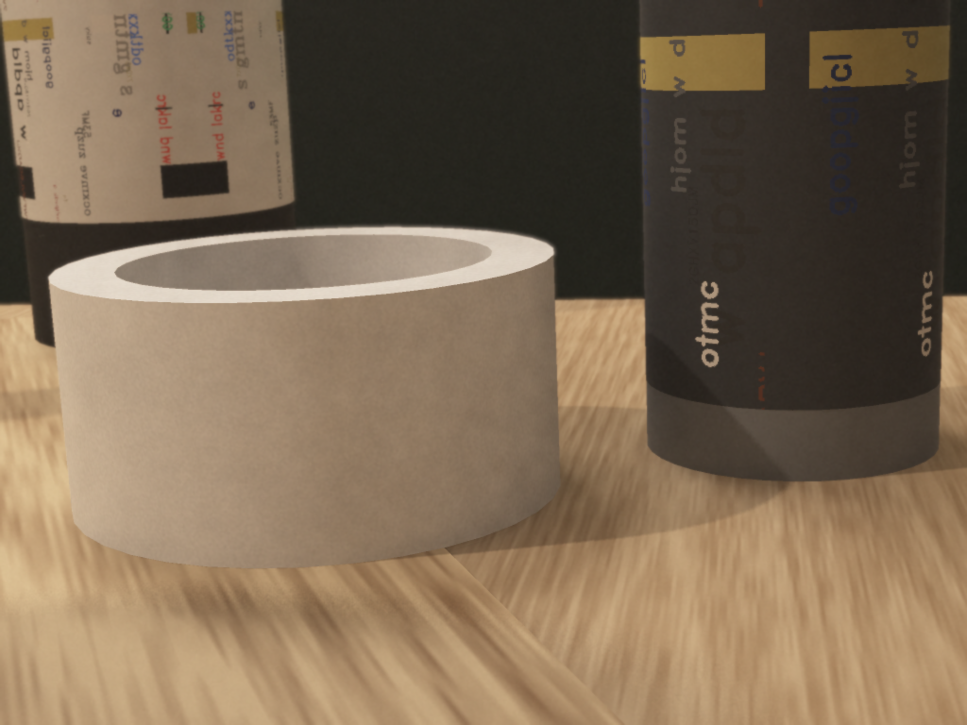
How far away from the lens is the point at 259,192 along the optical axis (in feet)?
1.571

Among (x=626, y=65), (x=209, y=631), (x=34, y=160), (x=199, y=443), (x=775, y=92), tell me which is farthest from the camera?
(x=626, y=65)

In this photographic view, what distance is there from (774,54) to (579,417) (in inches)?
4.33

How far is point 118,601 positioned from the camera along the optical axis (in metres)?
0.258

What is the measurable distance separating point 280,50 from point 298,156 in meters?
0.335

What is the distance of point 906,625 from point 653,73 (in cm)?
13.2

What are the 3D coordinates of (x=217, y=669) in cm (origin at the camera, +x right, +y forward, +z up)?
(-4.0, 22.8, -4.6)

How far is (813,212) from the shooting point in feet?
0.983

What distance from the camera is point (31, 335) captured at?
0.504 m

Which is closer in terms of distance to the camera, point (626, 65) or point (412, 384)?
point (412, 384)

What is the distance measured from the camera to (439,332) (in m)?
0.271

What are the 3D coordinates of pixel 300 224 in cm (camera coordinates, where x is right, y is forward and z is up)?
(-9.9, 83.0, 7.5)

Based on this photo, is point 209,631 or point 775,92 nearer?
point 209,631

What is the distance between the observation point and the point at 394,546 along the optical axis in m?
0.274

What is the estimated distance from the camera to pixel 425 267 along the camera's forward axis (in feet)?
1.121

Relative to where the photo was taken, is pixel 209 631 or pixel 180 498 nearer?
pixel 209 631

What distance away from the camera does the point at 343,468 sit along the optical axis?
26.9 centimetres

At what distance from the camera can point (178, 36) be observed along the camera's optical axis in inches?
17.85

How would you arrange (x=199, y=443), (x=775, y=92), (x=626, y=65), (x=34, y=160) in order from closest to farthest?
(x=199, y=443)
(x=775, y=92)
(x=34, y=160)
(x=626, y=65)

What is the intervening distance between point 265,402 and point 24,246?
638 mm

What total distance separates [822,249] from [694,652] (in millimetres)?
104

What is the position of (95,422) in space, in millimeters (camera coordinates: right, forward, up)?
(-71, 282, -11)

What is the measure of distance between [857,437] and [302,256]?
0.129 m
